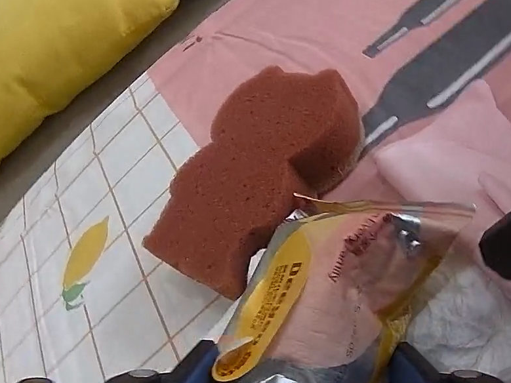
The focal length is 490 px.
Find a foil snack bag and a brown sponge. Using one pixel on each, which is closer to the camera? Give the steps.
Foil snack bag: pixel (320, 319), depth: about 13.7 cm
Brown sponge: pixel (287, 132), depth: about 22.6 cm
Comparison: 13.7 < 22.6
Answer: foil snack bag
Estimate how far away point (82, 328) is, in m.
0.281
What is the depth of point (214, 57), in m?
0.356
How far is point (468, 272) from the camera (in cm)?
15.8
